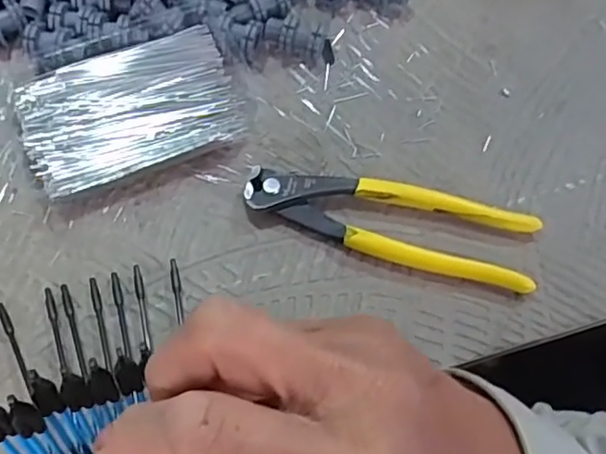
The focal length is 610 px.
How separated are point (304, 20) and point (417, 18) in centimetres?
7.6

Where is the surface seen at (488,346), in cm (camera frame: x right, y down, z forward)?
(10.0, 6.5, 32.9)

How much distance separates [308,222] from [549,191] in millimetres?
148

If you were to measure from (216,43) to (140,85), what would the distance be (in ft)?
0.177

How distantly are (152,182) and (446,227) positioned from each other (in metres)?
0.176

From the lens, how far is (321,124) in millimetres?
387

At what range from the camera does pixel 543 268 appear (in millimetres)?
347

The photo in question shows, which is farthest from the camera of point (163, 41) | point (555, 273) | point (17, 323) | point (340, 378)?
point (163, 41)

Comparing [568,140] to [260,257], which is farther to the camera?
[568,140]

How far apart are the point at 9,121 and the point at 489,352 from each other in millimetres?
314

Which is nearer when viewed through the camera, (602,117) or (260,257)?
(260,257)

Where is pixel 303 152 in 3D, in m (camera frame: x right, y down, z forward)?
(0.000, -0.045, 0.377)

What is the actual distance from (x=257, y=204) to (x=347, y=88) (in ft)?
0.352

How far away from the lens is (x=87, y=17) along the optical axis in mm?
389

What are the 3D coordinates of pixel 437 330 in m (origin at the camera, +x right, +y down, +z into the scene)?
(0.073, 0.057, 0.330)

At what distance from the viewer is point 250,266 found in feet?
1.123

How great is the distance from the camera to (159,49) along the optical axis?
386mm

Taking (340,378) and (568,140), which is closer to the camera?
(340,378)

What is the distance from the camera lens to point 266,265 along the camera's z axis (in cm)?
34.3

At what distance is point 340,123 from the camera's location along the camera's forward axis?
0.388 meters

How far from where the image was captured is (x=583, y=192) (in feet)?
1.226

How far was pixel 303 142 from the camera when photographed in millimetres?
380

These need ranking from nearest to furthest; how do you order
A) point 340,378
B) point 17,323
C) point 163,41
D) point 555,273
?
point 340,378
point 17,323
point 555,273
point 163,41
